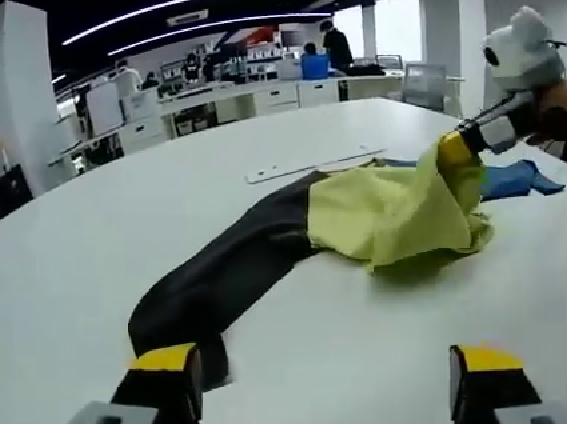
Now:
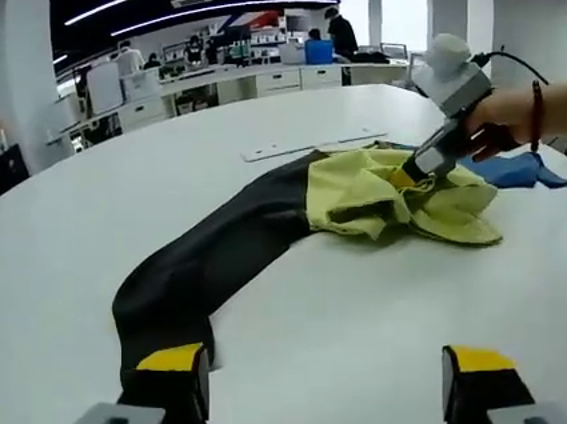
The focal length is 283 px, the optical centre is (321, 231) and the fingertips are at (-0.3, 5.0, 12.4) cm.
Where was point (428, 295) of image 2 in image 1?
[431, 303]
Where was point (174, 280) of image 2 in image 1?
[186, 303]
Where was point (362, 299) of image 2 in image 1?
[366, 312]
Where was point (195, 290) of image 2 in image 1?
[207, 310]
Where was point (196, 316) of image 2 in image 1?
[208, 334]
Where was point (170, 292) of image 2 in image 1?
[183, 314]
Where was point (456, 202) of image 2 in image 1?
[456, 212]
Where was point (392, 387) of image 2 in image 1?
[399, 391]
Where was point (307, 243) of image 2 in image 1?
[311, 262]
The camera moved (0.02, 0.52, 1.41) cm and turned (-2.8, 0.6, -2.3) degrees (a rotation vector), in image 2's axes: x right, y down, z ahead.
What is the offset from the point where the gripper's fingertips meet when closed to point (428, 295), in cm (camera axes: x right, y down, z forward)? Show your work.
Match in image 1: (431, 303)
Lens distortion: small
Corrected for the turn = (431, 303) rotated by (2.8, -0.6, 2.3) degrees = (424, 292)
Shift in x = 424 - 428 = -4 px, too small to triangulate
Estimated depth: about 22.5 cm
Right of the camera: about 9.1 cm
Down from the camera: about 5.4 cm
From the fingertips = (right, down, depth) - fingertips = (9.1, 5.4, 22.5) - (-0.3, 5.0, 12.4) = (9.4, 0.4, 10.1) cm
If I closed now, would that point be between the fingertips? no
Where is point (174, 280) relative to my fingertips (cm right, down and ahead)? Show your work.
Match in image 1: (186, 303)
Lens distortion: too large to triangulate
Estimated depth: about 23.1 cm
Right of the camera: about -13.6 cm
Down from the camera: about 4.5 cm
From the fingertips = (right, down, depth) - fingertips = (-13.6, 4.5, 23.1) - (-0.3, 5.0, 12.4) = (-13.3, -0.5, 10.7) cm
If I closed now, would that point be between the fingertips? no
